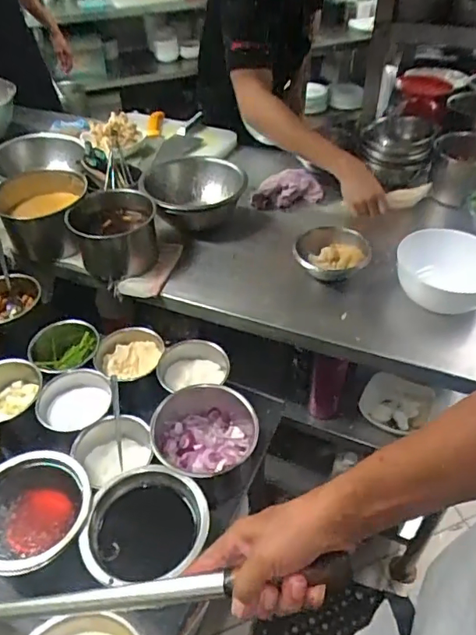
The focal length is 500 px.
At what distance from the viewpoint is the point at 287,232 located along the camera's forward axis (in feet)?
3.699

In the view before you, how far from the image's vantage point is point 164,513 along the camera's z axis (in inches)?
26.65

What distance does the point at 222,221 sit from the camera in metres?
1.099

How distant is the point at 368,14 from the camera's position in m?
2.320

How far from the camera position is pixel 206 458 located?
0.775 meters

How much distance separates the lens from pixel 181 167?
45.69 inches

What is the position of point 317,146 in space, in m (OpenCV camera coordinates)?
(0.157, -0.337, 0.992)

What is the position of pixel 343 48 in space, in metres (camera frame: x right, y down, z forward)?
(0.471, -1.193, 2.227)

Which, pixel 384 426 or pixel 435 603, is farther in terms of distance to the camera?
pixel 384 426

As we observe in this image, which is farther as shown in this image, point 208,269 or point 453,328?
point 208,269

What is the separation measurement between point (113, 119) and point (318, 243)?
0.664 meters

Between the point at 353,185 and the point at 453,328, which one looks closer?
the point at 453,328

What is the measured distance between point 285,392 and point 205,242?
385 millimetres

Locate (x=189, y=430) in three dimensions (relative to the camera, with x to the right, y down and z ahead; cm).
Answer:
(-7.8, 18.1, 80.9)

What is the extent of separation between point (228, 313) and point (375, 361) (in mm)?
276

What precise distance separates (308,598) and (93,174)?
988mm

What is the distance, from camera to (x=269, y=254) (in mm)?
1098

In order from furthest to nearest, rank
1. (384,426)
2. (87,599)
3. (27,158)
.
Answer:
(27,158), (384,426), (87,599)

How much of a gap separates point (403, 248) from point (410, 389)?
37.7cm

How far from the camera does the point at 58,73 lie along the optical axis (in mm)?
2265

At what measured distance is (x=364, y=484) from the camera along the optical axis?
0.431 m

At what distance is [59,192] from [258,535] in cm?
94.7

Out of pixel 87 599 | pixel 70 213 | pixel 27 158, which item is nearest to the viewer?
pixel 87 599
